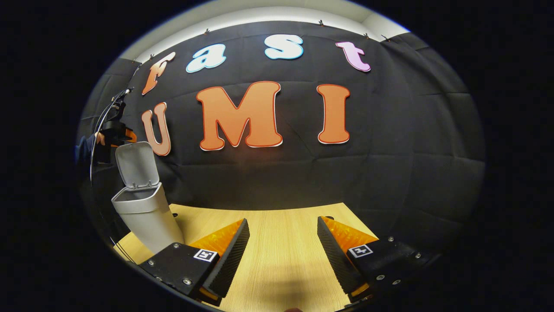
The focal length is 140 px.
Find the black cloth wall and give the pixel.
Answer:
(411, 151)

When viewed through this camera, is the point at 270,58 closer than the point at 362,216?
Yes

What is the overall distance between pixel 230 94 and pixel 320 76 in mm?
398

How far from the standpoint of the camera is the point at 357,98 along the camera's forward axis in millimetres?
514

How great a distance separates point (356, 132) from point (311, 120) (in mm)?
232

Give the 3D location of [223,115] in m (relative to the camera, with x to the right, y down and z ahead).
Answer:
(-0.217, -0.204, 0.508)

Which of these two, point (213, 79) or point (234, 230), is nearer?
point (234, 230)

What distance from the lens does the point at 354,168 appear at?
1.998ft

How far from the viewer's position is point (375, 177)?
2.039 feet

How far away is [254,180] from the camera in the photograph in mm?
603

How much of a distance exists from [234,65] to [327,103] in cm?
45.7

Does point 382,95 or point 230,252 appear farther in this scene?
point 382,95

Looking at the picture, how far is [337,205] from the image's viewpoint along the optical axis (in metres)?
0.671

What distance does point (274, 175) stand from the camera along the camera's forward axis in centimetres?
59.9

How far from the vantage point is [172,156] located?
553mm

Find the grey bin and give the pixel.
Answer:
(147, 212)

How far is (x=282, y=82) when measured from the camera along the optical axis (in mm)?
487

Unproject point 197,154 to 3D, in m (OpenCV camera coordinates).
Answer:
(-0.364, -0.027, 0.556)

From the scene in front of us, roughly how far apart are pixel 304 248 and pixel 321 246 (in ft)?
0.207
